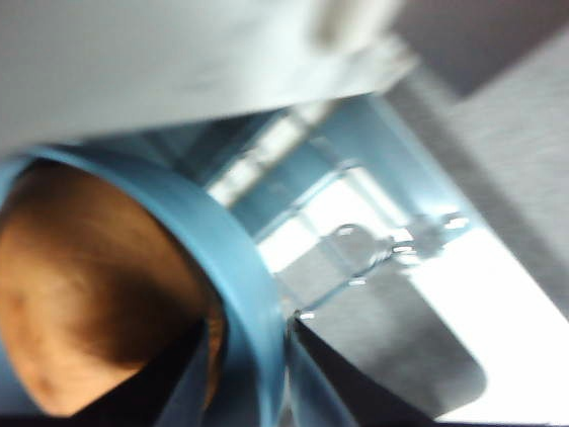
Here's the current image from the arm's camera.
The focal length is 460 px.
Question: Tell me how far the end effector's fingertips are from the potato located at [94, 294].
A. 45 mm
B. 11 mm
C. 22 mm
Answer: A

